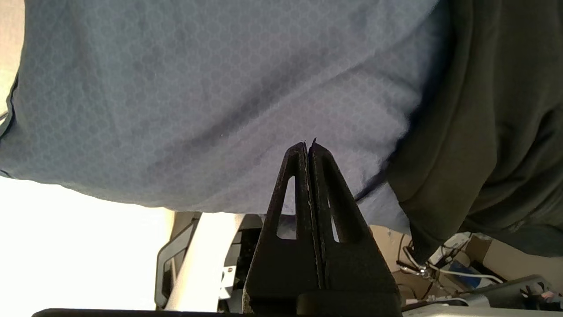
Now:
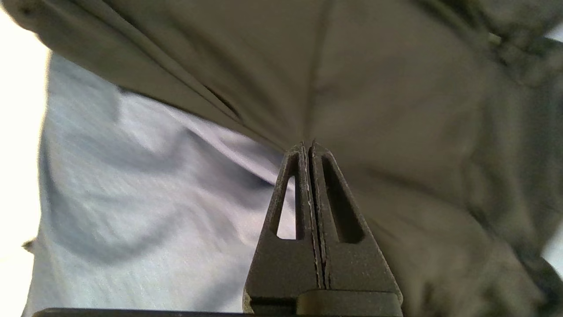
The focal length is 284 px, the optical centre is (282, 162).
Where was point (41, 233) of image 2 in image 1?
out of view
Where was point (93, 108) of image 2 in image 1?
out of view
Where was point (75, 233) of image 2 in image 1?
out of view
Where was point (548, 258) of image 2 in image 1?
out of view
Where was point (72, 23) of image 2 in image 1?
out of view
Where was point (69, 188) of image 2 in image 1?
out of view
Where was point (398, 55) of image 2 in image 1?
out of view
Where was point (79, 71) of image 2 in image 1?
out of view
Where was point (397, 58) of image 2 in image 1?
out of view
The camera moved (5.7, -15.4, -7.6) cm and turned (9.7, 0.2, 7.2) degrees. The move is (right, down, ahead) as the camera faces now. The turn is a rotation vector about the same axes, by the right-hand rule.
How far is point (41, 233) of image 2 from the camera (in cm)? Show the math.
Same point in image 1: out of view, so can't triangulate
Depth ≈ 21.8 cm
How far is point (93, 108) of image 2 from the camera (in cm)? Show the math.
Same point in image 1: out of view, so can't triangulate
Depth ≈ 20.6 cm
